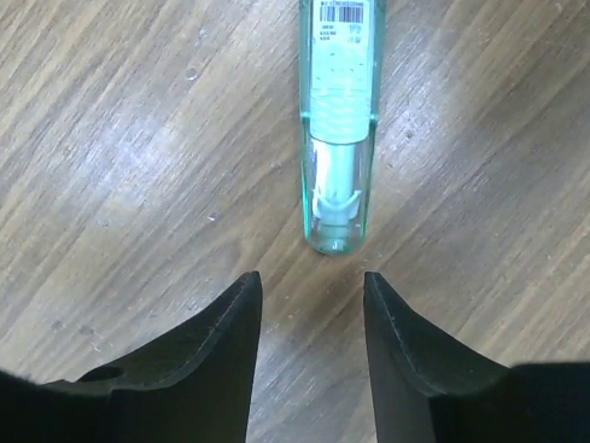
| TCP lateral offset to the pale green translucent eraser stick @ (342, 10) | Right by 0.01 m. |
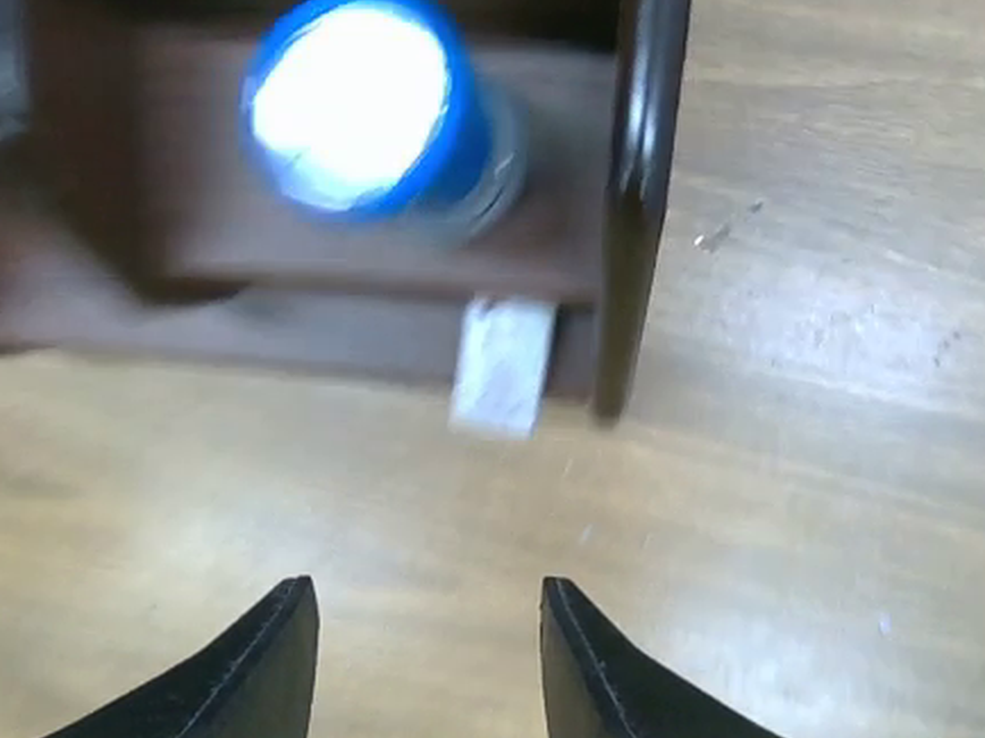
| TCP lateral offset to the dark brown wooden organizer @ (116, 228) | Left by 0.06 m. |
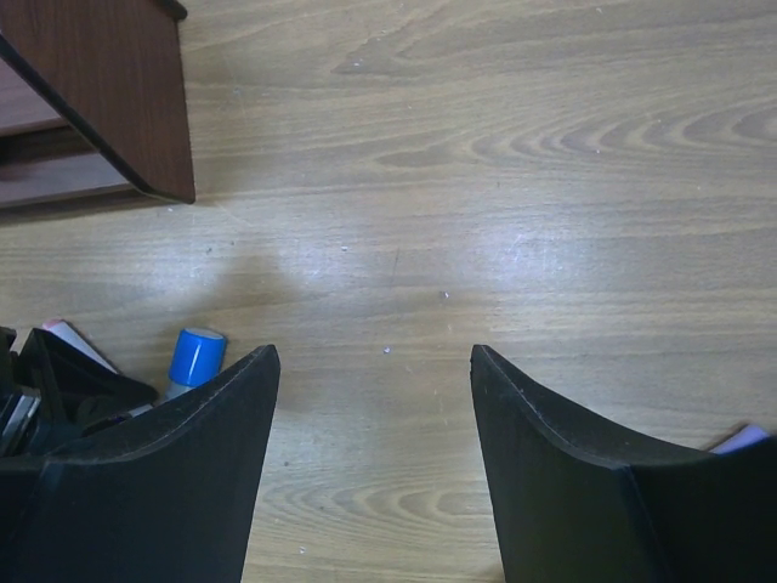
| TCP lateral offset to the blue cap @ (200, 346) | Left by 0.11 m. |
